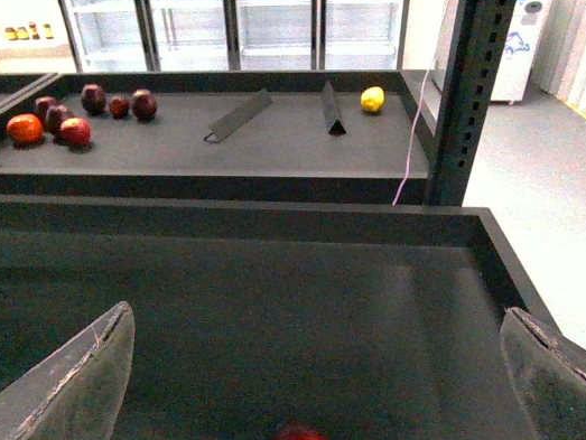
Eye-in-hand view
Query: Looking at this photo, what's the depth of the point at (531,383)? Use a full sentence.
Result: The distance between the lens and the point at (531,383) is 9.1 cm.
Query: Given the point at (414,375) and the point at (560,392), return the one closer to the camera. Use a full sentence.
Result: When the point at (414,375) and the point at (560,392) are compared by distance to the camera, the closer is the point at (560,392).
Query: Depth to the point at (418,230), please. Tell me briefly.
Result: The camera depth at the point at (418,230) is 81.3 cm.
Query: Is the point at (484,52) at less than 100 cm from the camera? Yes or no?
Result: yes
Query: How far away does the point at (98,160) sit from the point where this was shot? Use a full sentence.
Result: Relative to the camera, the point at (98,160) sits at a depth of 112.2 cm.
Query: Tell me the distance between the point at (98,160) and the point at (560,392). Use a full sentence.
Result: The point at (560,392) lies at a distance from the point at (98,160) of about 118.9 cm.
Query: please estimate depth for the point at (504,17)
Use a full sentence.
Result: The picture puts the point at (504,17) at a depth of 65.0 cm.
